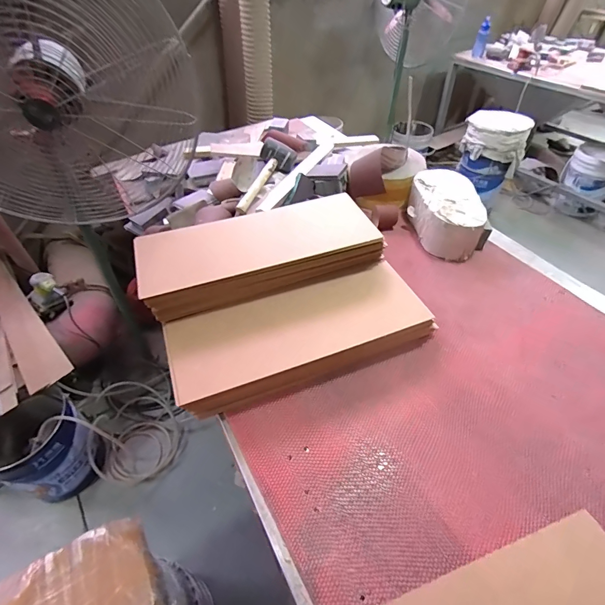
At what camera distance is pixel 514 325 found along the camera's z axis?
821 millimetres

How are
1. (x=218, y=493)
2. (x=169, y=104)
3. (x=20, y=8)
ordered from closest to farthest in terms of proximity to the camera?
1. (x=20, y=8)
2. (x=218, y=493)
3. (x=169, y=104)

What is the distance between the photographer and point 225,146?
1296mm

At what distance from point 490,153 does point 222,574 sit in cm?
217.1

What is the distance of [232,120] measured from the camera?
2.110 metres

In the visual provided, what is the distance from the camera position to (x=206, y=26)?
158.5cm

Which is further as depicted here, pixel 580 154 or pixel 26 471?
pixel 580 154

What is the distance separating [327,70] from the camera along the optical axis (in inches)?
90.45

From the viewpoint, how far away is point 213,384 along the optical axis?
2.192ft

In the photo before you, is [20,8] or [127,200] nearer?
[20,8]

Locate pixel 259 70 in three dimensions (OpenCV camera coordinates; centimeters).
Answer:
(-18.7, -101.4, 157.3)

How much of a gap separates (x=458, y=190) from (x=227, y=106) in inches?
60.13

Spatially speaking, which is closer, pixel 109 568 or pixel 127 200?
pixel 109 568

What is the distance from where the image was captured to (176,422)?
145.6 cm

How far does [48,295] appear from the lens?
133.8cm

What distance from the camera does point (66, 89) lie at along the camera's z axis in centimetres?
81.9

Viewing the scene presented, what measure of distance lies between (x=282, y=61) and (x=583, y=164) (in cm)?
182.0

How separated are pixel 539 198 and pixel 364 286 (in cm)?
210.3

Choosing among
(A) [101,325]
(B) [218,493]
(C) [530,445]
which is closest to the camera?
(C) [530,445]

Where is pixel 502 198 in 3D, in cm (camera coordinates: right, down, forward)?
(129.6, -67.8, 233.3)

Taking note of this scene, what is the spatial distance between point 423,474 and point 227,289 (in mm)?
511

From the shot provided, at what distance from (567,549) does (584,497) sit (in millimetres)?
167

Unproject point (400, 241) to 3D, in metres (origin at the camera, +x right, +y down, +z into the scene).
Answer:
(0.286, -0.178, 1.049)
